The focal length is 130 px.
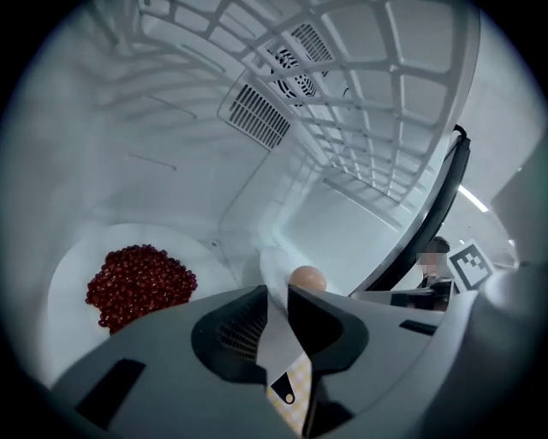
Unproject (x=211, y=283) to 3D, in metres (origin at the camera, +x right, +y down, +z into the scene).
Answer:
(-0.062, 0.061, 0.112)

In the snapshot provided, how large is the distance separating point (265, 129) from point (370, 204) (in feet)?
0.702

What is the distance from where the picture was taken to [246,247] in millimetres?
209

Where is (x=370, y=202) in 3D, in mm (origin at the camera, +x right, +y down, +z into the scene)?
(171, -33, 203)

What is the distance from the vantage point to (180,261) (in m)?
0.107

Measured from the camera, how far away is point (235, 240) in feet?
0.689

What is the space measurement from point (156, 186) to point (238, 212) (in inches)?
4.93

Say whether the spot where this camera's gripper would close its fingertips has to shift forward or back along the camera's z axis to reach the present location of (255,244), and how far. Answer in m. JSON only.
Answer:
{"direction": "forward", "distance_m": 0.122}

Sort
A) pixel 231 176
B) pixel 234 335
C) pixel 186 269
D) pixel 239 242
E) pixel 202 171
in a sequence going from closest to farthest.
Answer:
pixel 234 335, pixel 186 269, pixel 202 171, pixel 231 176, pixel 239 242

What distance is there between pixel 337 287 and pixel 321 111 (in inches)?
11.01

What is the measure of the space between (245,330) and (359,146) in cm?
20.9

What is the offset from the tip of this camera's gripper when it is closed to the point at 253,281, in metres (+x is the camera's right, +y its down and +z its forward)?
(-0.036, 0.023, 0.044)

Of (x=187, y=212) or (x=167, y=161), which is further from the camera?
(x=187, y=212)

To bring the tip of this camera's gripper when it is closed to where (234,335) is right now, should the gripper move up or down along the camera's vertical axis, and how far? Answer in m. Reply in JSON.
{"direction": "down", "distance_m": 0.018}

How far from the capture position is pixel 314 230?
0.882 ft

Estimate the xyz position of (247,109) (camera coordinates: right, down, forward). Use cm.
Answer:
(-3.3, -13.5, 12.6)

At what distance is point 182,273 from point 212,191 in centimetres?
11.1

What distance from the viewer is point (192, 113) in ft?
0.319

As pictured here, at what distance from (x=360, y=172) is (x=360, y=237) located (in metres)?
0.113

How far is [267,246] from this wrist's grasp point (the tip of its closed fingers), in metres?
0.135

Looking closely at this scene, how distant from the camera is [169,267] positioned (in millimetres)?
94

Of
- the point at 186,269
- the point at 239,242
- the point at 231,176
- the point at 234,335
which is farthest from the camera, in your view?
the point at 239,242

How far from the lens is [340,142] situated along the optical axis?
14.4cm

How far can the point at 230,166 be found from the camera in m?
0.161

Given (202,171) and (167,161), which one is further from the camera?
(202,171)

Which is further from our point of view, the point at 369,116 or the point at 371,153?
the point at 371,153

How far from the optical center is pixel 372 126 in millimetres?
79
